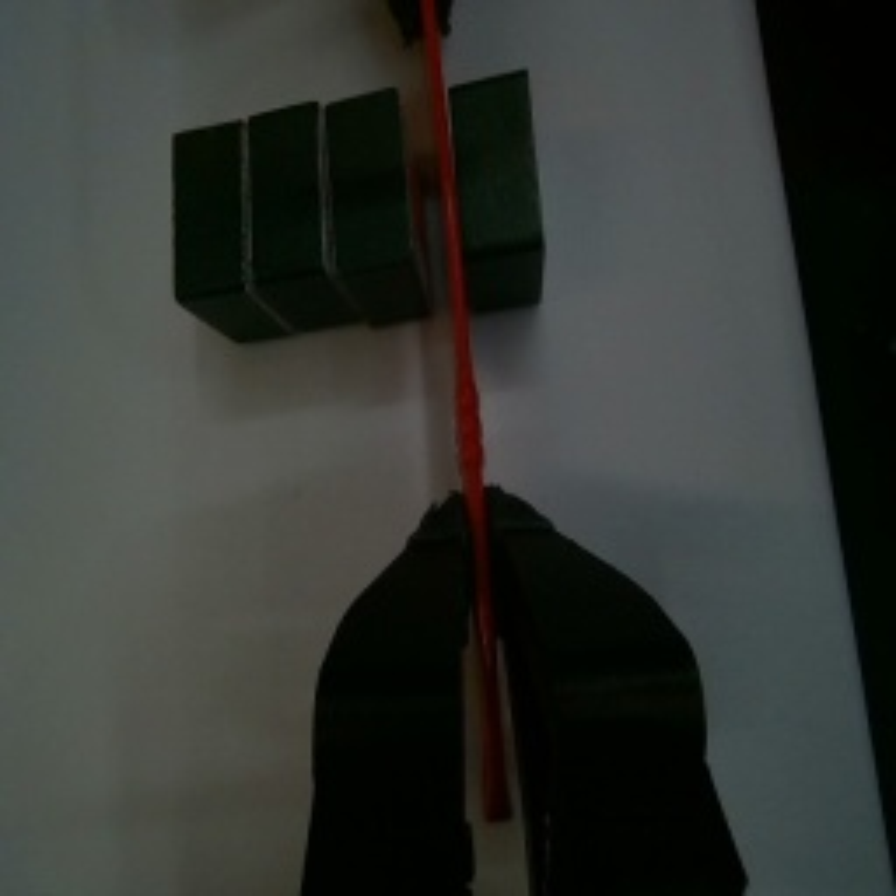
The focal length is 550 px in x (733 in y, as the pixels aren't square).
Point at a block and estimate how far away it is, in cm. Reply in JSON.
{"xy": [491, 127], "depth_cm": 13.3}
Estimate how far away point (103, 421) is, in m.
0.179
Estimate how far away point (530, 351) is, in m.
0.164
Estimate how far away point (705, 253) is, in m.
0.161
